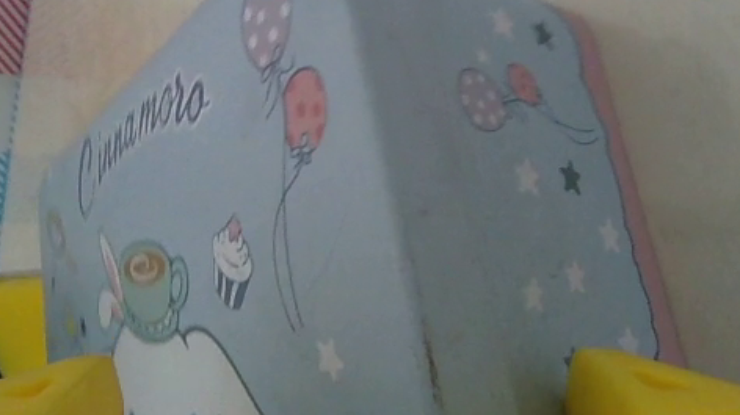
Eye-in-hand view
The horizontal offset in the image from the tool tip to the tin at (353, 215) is 0.2 centimeters right.
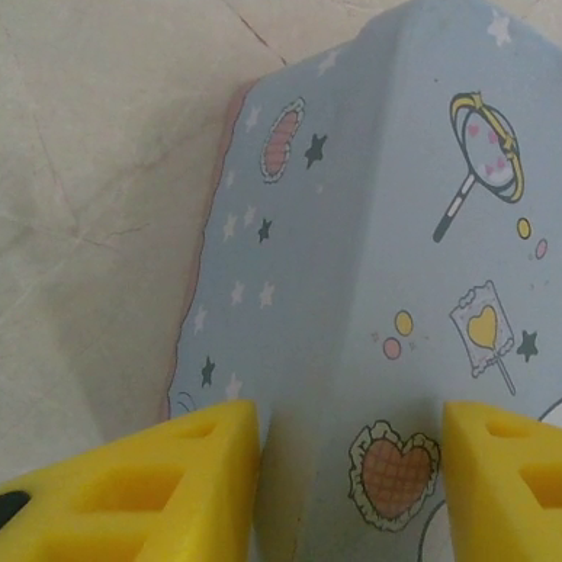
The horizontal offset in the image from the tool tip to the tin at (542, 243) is 3.7 centimeters right.
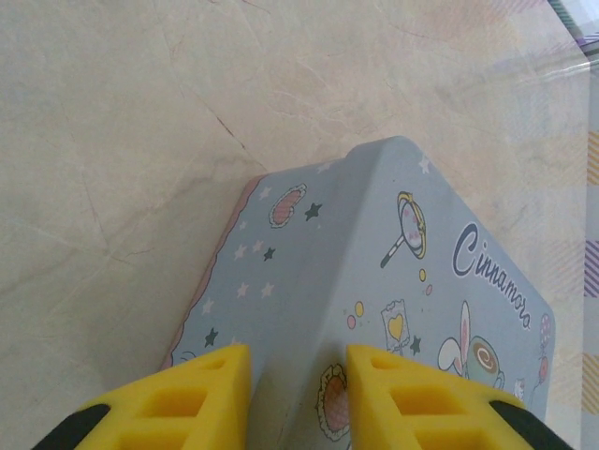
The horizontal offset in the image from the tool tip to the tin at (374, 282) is 2.1 centimeters right.
